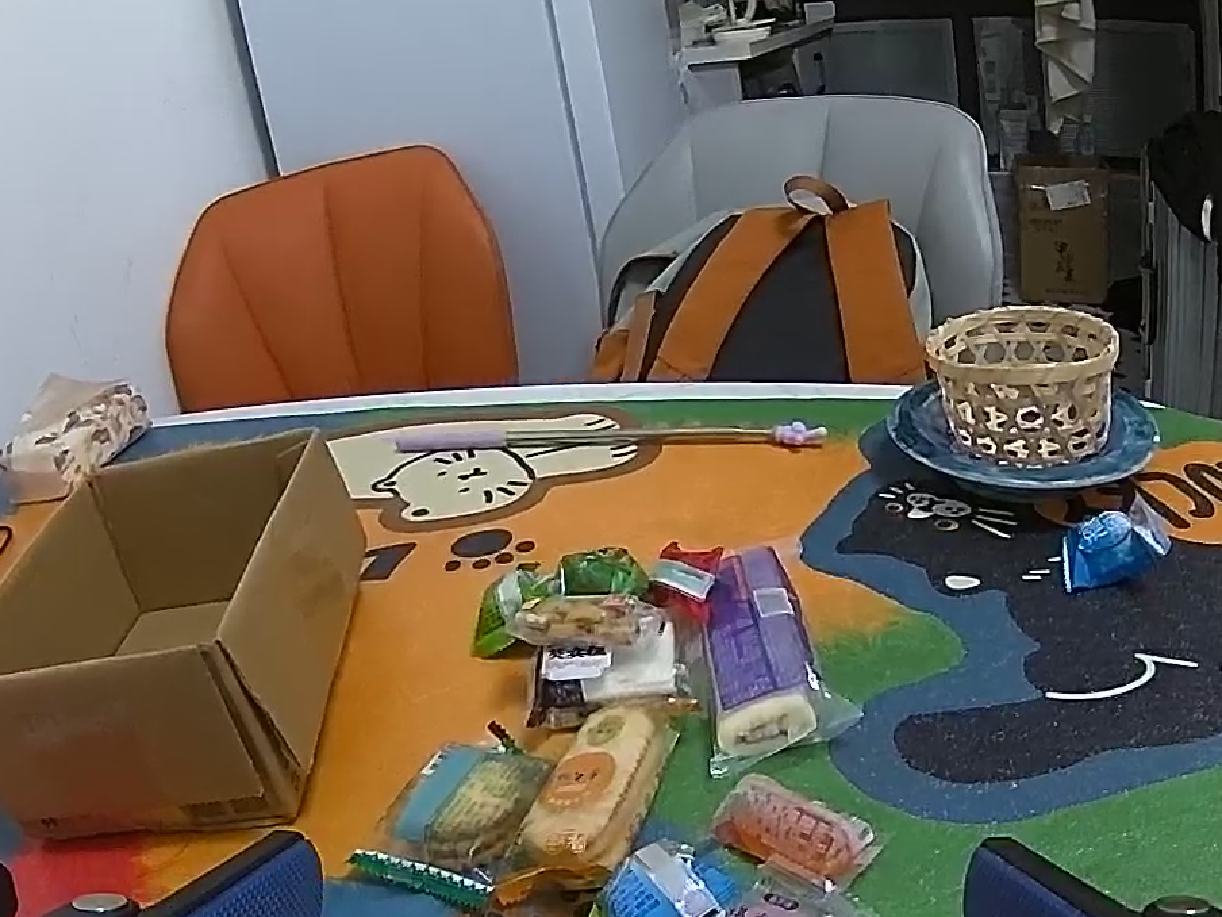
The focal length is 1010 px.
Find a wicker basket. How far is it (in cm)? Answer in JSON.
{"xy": [1025, 375], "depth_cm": 49.8}
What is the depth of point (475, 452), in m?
0.717
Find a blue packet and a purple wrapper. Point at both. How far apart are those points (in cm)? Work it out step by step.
Blue packet: at (1115, 545), depth ≈ 45.9 cm
Purple wrapper: at (754, 618), depth ≈ 44.5 cm
Difference in the image plane ≈ 18.7 cm
Depth difference = 45.9 − 44.5 = 1.4 cm
Straight-line distance = √(difference in the image plane² + depth difference²) = √(18.7² + 1.4²) = 18.8 cm
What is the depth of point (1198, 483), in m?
0.538
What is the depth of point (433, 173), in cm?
126.2
